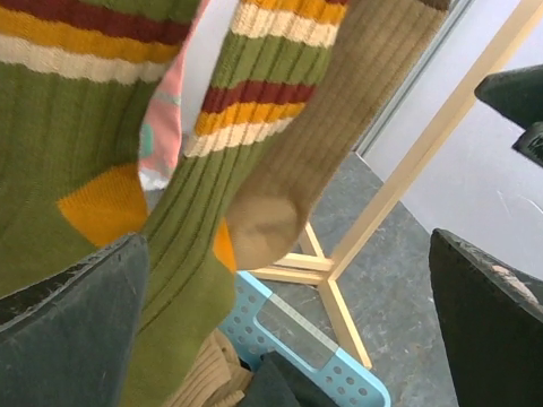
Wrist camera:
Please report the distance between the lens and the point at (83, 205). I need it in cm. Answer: 21 cm.
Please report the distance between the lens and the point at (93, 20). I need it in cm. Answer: 17 cm.
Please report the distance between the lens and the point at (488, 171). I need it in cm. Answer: 87 cm.
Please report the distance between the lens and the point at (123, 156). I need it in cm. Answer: 22 cm.
